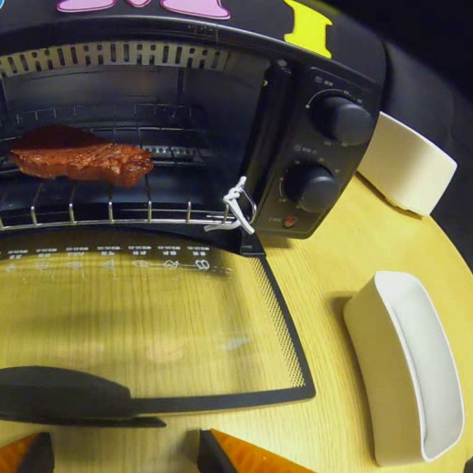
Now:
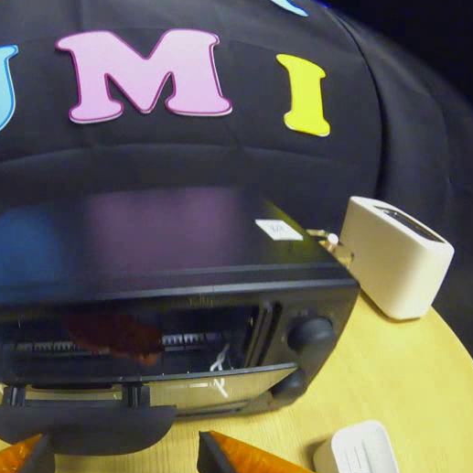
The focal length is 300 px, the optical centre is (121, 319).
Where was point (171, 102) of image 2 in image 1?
out of view
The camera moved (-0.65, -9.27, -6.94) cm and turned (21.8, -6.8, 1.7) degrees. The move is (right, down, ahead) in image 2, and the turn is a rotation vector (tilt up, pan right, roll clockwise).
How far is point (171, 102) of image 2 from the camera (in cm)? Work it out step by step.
Same point in image 1: out of view, so can't triangulate
Depth by eye ≈ 50.1 cm
